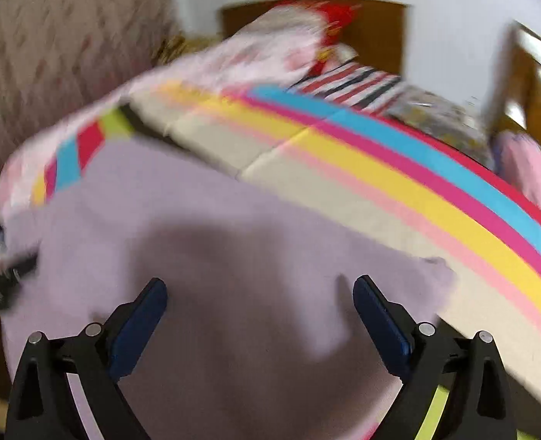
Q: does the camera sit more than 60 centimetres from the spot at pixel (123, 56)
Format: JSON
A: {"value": true}
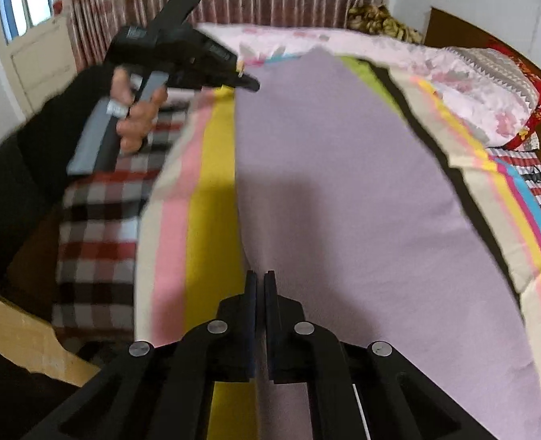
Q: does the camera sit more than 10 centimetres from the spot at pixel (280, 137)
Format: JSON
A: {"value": true}
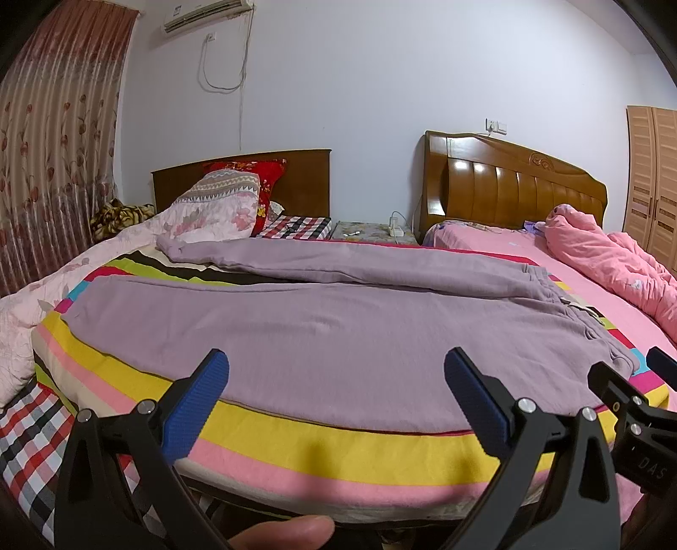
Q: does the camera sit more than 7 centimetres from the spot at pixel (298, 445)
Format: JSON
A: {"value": true}
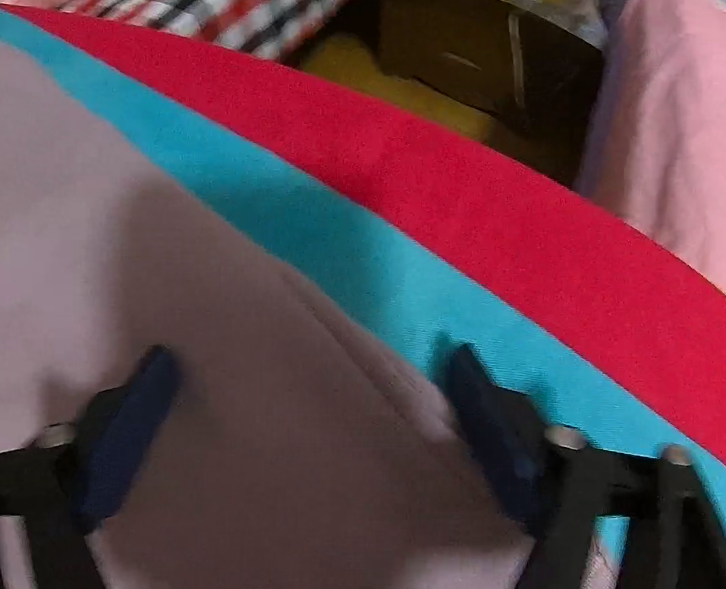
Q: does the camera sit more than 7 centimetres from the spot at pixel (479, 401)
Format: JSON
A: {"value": true}
